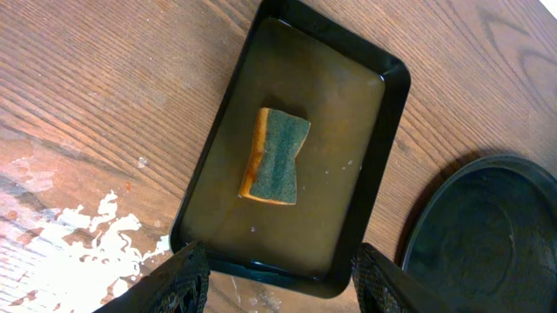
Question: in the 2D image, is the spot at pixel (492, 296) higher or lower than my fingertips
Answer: lower

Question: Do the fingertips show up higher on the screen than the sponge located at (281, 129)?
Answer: no

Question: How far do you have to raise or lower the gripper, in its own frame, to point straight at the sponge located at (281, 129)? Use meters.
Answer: down by 0.03 meters

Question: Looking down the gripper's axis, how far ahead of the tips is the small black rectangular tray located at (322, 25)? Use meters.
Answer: about 0.26 meters

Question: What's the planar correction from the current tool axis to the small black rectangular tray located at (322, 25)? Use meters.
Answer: right by 0.04 meters, up by 0.07 meters

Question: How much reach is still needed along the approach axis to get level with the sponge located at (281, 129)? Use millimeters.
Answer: about 193 millimeters

